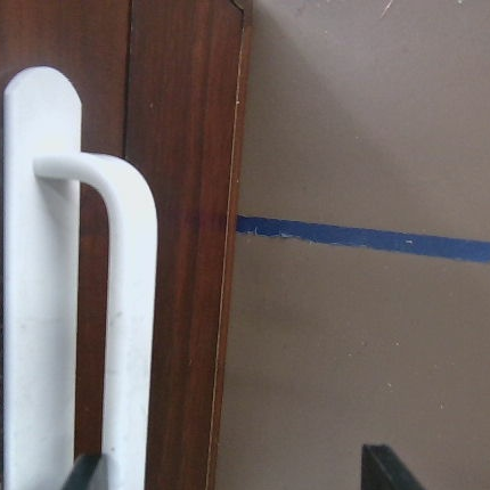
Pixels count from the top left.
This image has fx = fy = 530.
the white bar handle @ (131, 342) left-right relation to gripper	left
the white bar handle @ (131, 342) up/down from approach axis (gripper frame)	0.043 m up
